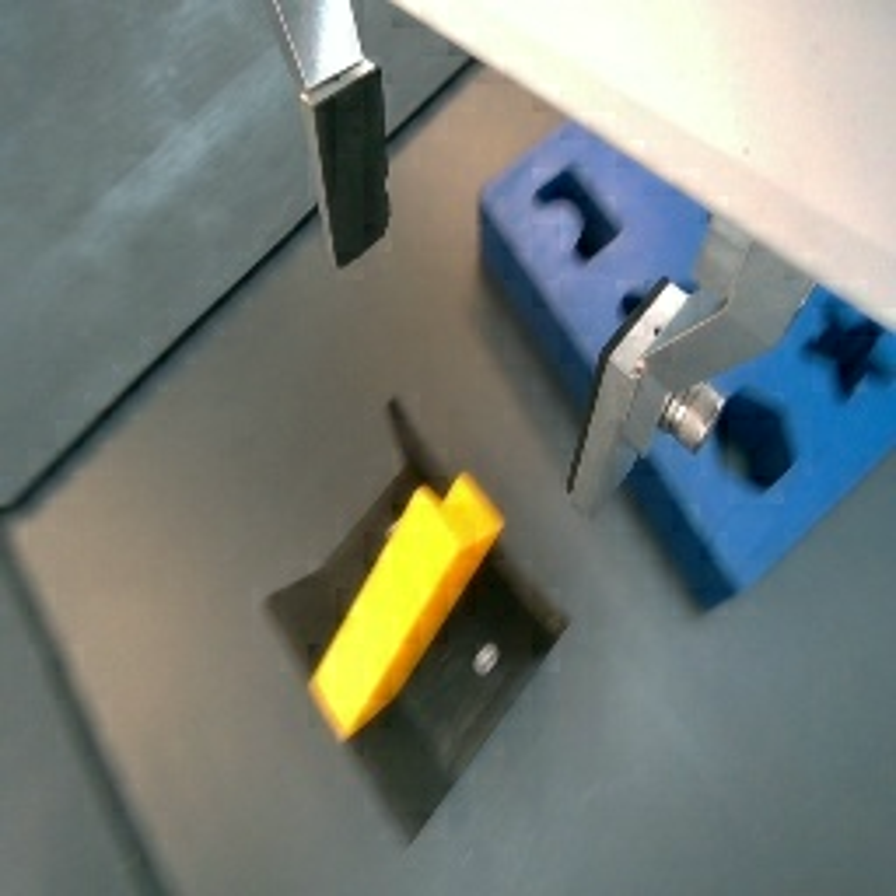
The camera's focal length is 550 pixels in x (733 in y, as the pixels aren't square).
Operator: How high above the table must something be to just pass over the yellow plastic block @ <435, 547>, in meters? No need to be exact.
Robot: Roughly 0.10 meters
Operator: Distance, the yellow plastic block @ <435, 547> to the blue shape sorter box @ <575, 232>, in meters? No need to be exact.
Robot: Roughly 0.18 meters
